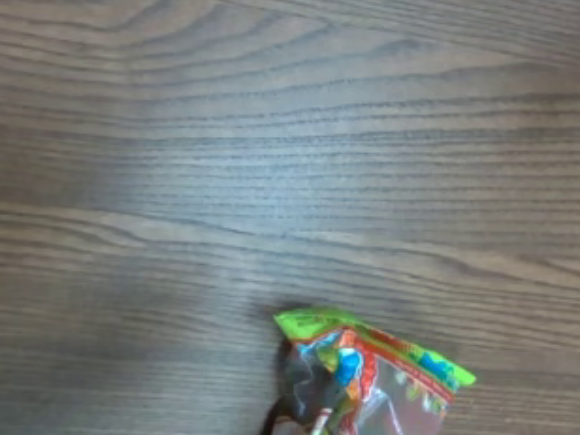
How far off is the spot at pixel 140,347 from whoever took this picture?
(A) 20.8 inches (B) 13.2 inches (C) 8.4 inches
B
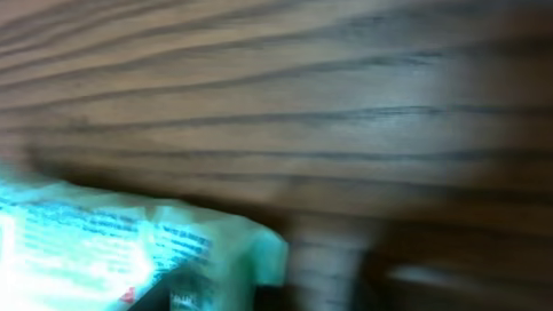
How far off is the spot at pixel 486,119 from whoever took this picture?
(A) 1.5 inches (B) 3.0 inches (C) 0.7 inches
B
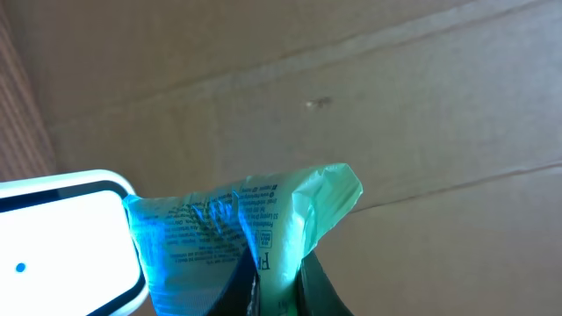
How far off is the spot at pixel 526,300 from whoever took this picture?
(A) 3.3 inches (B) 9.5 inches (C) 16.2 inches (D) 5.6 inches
B
